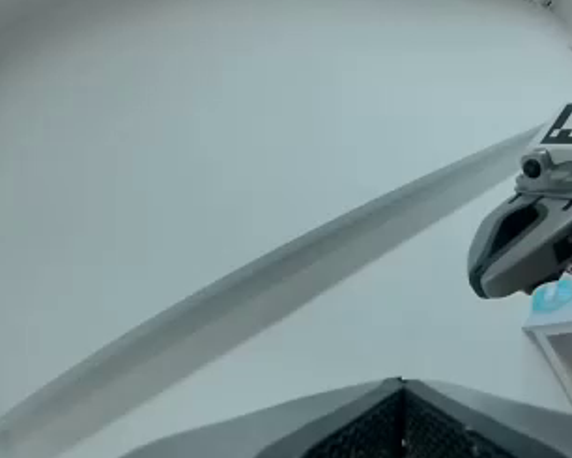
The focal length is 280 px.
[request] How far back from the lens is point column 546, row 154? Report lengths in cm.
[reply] Approximately 16.0 centimeters.
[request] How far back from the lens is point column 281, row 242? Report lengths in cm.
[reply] Approximately 71.8 centimeters.
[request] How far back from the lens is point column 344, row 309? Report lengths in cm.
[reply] Approximately 83.3 centimeters.
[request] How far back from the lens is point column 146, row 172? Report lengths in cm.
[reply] Approximately 76.5 centimeters.
